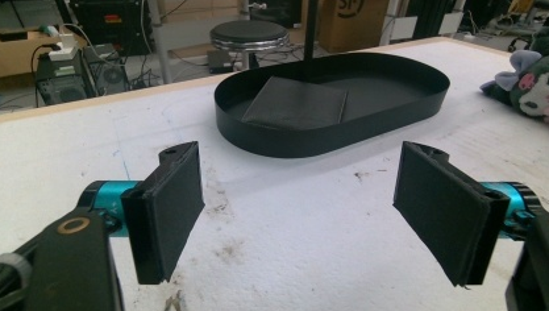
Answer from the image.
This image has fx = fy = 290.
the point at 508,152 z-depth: 27.7 centimetres.
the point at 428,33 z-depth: 135.7 centimetres.
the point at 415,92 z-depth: 38.6 centimetres.
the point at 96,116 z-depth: 32.1 centimetres.
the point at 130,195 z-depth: 7.3 centimetres.
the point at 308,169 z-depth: 25.1 centimetres.
